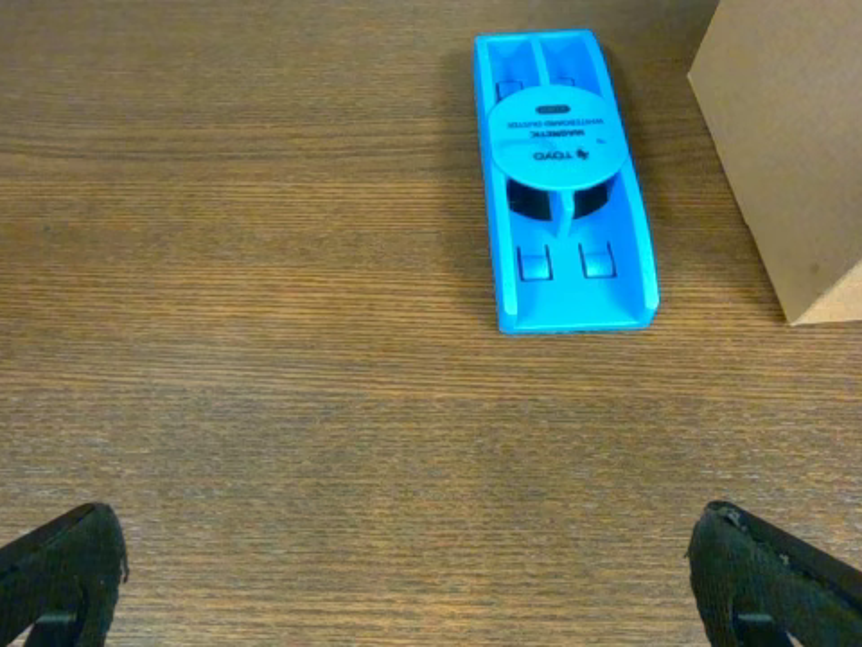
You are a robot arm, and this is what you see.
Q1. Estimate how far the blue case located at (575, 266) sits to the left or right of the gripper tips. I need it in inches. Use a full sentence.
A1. Compared with the fingertips, the blue case located at (575, 266) sits off to the side by 2.3 inches to the right.

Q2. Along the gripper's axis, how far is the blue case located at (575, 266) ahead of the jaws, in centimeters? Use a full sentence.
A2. The approach-axis offset between the TCP and the blue case located at (575, 266) is 12.3 centimeters.

